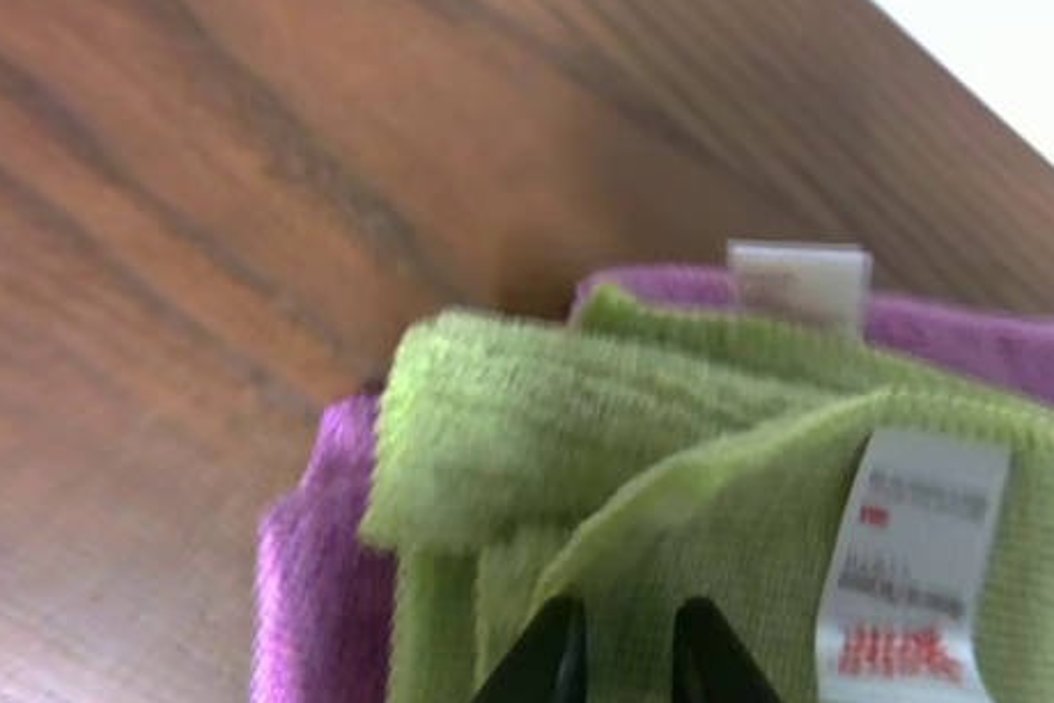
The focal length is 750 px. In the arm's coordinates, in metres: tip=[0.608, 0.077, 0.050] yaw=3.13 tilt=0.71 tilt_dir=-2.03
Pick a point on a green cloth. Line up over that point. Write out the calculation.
Green cloth: at (621, 458)
Going straight down, the gripper lands at: (581, 616)
Offset right in the image ≈ 0.009 m
Offset up in the image ≈ 0.023 m
Image right, in the arm's axes = (cos(yaw), sin(yaw)) = (cos(3.13), sin(3.13)) = (-1.000, 0.012)
Image up, in the arm's axes = (-sin(yaw), cos(yaw)) = (-0.012, -1.000)
Move = offset right × image right + offset up × image up = 0.009 × (-1.000, 0.012) + 0.023 × (-0.012, -1.000) = (-0.009, -0.023) m
Target = tip + move = (0.608, 0.077) + (-0.009, -0.023) = (0.599, 0.054) m
Distance to move = √((-0.009)² + (-0.023)²) = 0.025 m
Lined up before the move (within 0.02 m)? 0.025 ≥ 0.02, so no
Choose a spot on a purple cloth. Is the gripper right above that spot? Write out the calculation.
Purple cloth: at (324, 577)
Going straight down, the gripper lands at: (581, 616)
Offset right in the image ≈ -0.035 m
Offset up in the image ≈ 0.004 m
Image right, in the arm's axes = (cos(yaw), sin(yaw)) = (cos(3.13), sin(3.13)) = (-1.000, 0.012)
Image up, in the arm's axes = (-sin(yaw), cos(yaw)) = (-0.012, -1.000)
Move = offset right × image right + offset up × image up = -0.035 × (-1.000, 0.012) + 0.004 × (-0.012, -1.000) = (0.035, -0.004) m
Target = tip + move = (0.608, 0.077) + (0.035, -0.004) = (0.643, 0.073) m
Distance to move = √(0.035² + (-0.004)²) = 0.035 m
Lined up (within 0.02 m)? 0.035 ≥ 0.02, so no
